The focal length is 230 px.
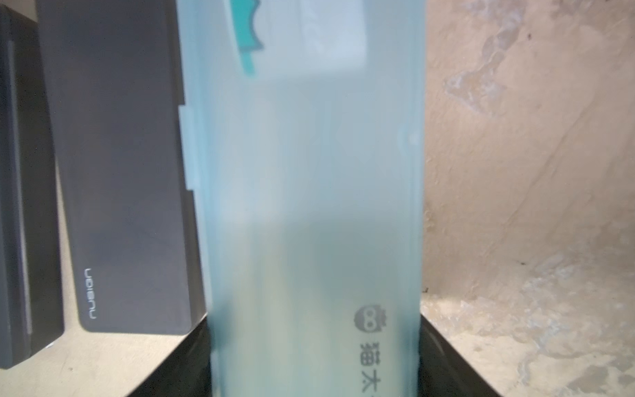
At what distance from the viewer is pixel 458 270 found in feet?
0.444

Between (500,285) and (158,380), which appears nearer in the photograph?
(158,380)

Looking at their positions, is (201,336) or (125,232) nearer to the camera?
(201,336)

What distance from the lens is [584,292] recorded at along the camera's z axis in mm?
131

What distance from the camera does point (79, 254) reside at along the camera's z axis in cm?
12.7

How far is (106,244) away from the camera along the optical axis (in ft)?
0.411

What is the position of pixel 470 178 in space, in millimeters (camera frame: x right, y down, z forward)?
(85, -10, 129)

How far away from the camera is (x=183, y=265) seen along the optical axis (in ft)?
0.407

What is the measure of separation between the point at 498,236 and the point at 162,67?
0.647 feet

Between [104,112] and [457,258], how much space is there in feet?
0.672

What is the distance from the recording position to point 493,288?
13.5cm

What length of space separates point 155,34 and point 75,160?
7.5 centimetres

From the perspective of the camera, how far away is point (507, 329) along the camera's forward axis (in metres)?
0.137

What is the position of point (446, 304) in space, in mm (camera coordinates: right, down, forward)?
(76, 59, 138)

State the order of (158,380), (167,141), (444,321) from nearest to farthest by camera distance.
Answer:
(158,380), (167,141), (444,321)

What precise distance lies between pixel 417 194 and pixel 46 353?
0.277m

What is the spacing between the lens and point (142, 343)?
159 mm

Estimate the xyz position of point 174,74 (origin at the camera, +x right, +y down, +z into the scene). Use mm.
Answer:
(-72, -58, 115)

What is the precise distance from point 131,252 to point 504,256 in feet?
0.680

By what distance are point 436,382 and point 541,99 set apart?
0.139 m

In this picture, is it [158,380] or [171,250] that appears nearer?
[158,380]

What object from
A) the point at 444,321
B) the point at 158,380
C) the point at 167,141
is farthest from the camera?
the point at 444,321

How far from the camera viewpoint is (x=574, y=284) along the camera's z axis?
0.131m
